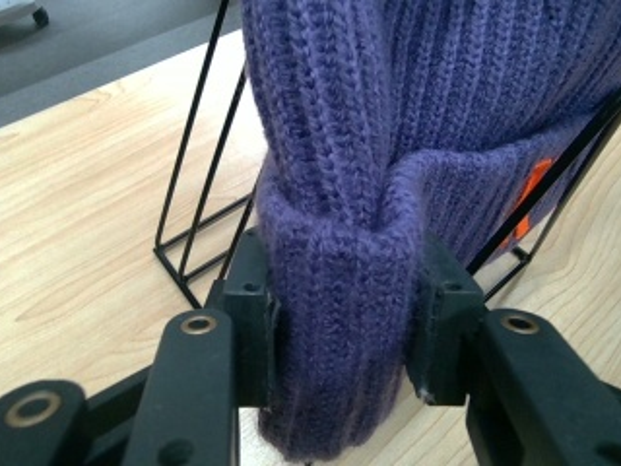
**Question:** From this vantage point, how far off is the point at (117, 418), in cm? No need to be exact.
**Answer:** approximately 6 centimetres

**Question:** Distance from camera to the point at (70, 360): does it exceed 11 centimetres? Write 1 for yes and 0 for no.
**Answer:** 1

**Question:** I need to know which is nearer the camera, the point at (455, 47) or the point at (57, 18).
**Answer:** the point at (455, 47)

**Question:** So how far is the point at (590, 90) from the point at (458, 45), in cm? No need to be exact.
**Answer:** approximately 4 centimetres

